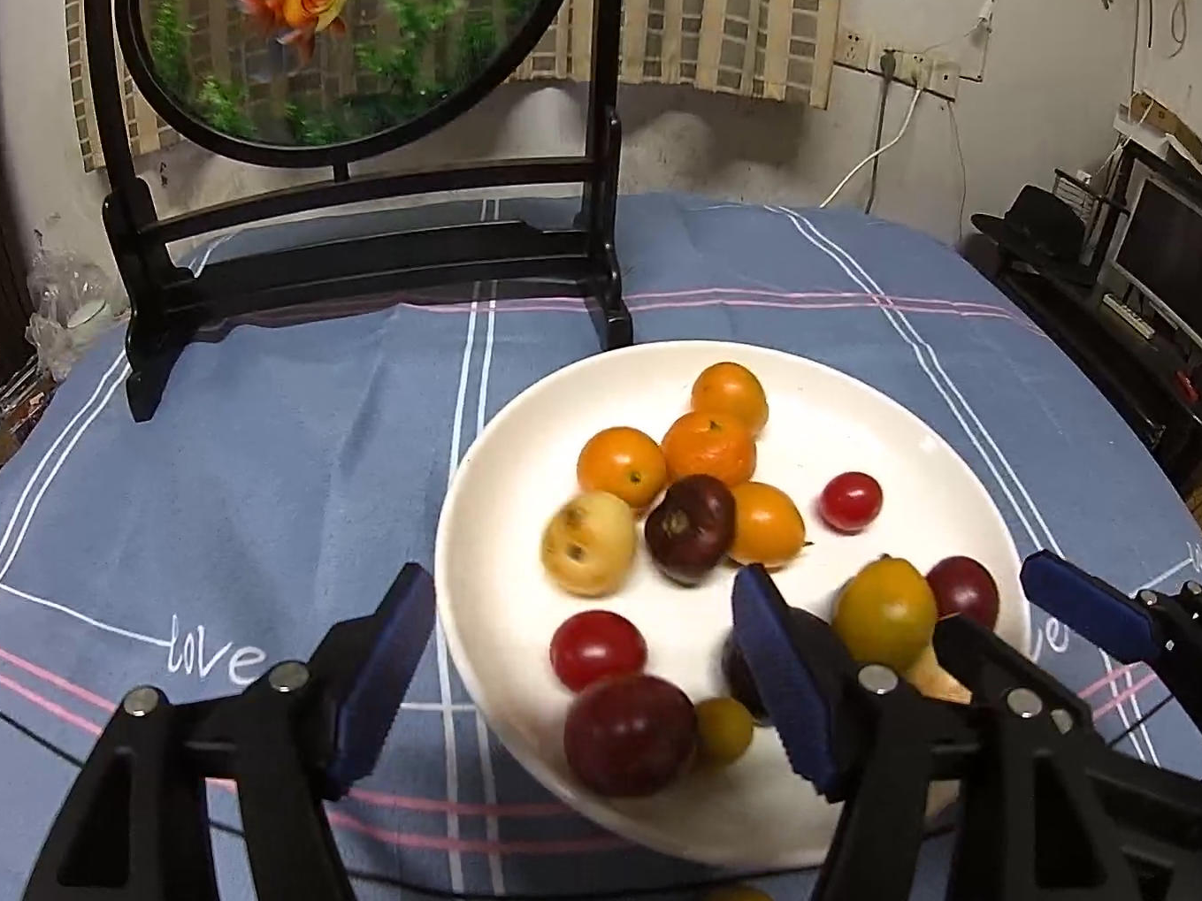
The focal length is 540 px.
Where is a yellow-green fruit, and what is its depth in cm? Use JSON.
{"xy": [883, 620], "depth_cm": 14.7}
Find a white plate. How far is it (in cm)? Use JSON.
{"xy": [750, 812], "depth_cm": 13.7}
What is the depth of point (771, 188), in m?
0.958
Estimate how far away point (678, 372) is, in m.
0.284
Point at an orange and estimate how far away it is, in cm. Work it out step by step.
Location: (617, 461)
Edge pixels: (582, 450), (666, 480)
Apparent size = √((666 − 582)² + (480 − 450)²) = 89 px
Actual size ≈ 3.6 cm
Depth = focal length × actual size ÷ apparent size = 540 × 3.6 ÷ 89 = 21.8 cm
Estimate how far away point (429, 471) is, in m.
0.256
